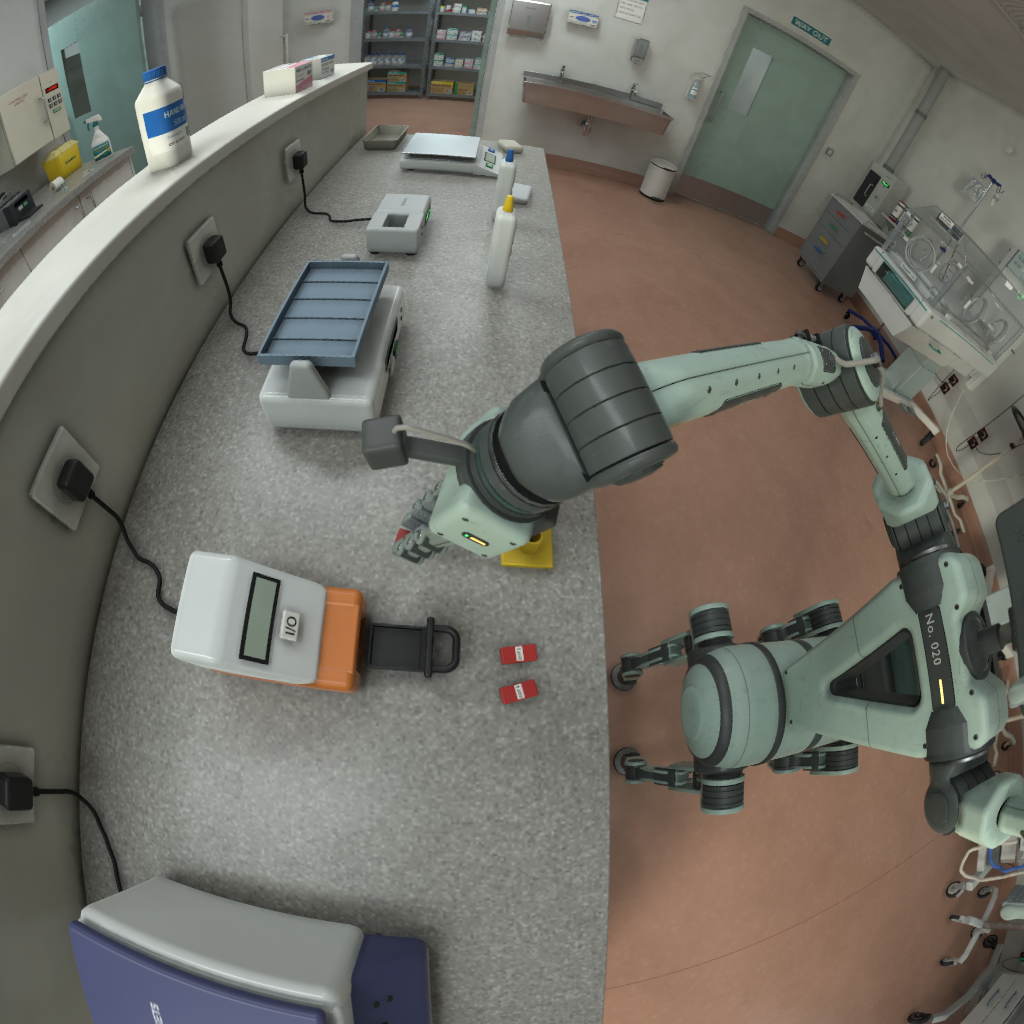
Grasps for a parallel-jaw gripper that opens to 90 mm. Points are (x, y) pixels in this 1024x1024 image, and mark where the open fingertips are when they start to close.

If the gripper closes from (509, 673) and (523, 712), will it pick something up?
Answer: Yes

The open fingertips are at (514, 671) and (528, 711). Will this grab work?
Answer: Yes

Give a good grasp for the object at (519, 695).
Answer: [[513, 673], [524, 711]]

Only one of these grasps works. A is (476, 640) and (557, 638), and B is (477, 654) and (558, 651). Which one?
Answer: B

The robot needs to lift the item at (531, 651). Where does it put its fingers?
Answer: [[515, 634], [521, 673]]

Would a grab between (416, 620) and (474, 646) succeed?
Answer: Yes

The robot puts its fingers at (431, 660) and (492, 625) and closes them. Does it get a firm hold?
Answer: No

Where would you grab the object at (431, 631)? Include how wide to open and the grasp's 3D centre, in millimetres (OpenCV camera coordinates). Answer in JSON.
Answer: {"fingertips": [[416, 650], [469, 654]], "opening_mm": 54, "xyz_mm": [-70, 142, 435]}

